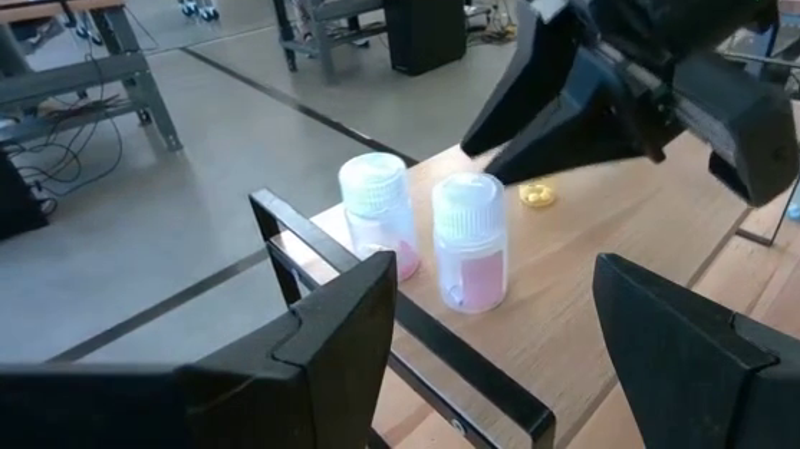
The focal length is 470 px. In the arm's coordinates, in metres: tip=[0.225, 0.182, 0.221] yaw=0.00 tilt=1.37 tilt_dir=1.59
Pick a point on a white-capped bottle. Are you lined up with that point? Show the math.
White-capped bottle: pixel (371, 175)
Spot straight below the gripper: (507, 424)
Error right in the image ≈ -0.055 m
Error up in the image ≈ 0.103 m
Image right, in the arm's axes = (cos(yaw), sin(yaw)) = (cos(0.00), sin(0.00)) = (1.000, 0.000)
Image up, in the arm's axes = (-sin(yaw), cos(yaw)) = (0.000, 1.000)
Move = error right × image right + error up × image up = -0.055 × (1.000, 0.000) + 0.103 × (0.000, 1.000) = (-0.055, 0.103) m
Goal = tip + move = (0.225, 0.182) + (-0.055, 0.103) = (0.170, 0.285) m
Length of the move = √((-0.055)² + 0.103²) = 0.117 m
Lined up (within 0.02 m)? 0.117 ≥ 0.02, so no
